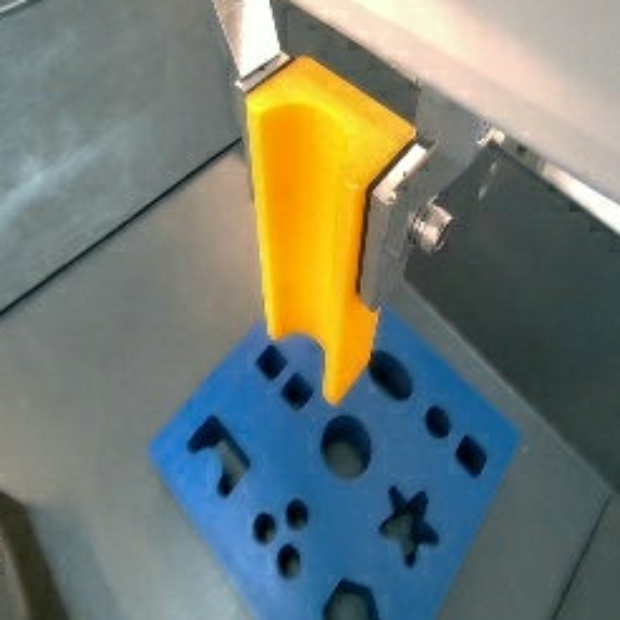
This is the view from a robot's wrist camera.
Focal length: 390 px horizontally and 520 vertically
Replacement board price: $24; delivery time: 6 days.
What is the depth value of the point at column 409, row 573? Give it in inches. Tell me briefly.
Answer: Around 11.6 inches.
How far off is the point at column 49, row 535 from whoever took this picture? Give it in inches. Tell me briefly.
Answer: 13.5 inches or so.
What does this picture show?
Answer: A metal gripper is holding a yellow-orange block with a curved groove above a blue board with shaped holes.
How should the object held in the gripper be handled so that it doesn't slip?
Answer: Keep a firm, even grip on its opposite sides and move it slowly.
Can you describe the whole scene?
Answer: A gripper with metal jaws holds a yellow-orange piece with a rounded channel along one side. Below it, a blue board with cutouts including circles, squares and a star lies on a grey surface. Grey panels surround the area.
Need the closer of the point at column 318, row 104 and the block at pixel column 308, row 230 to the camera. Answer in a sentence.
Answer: Pretty sure it's the point at column 318, row 104.
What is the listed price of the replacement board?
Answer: The replacement board is listed at $24.
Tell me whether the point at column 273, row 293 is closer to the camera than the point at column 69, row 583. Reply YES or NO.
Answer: YES
